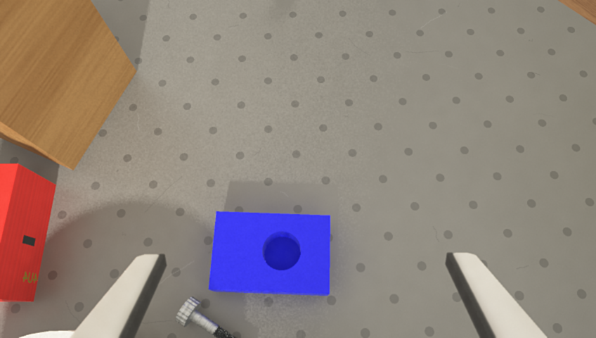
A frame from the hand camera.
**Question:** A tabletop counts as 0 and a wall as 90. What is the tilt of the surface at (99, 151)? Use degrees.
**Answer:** 0

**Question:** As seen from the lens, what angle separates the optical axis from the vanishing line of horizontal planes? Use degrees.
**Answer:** 71

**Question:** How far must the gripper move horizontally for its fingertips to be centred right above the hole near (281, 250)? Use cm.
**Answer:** 2.0

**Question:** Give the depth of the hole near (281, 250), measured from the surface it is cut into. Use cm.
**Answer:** 1.6

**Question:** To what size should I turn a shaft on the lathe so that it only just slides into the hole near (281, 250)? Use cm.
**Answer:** 2.0

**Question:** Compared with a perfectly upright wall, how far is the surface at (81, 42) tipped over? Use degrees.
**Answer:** 0

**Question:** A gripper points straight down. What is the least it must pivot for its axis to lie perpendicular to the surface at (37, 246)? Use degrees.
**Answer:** 90

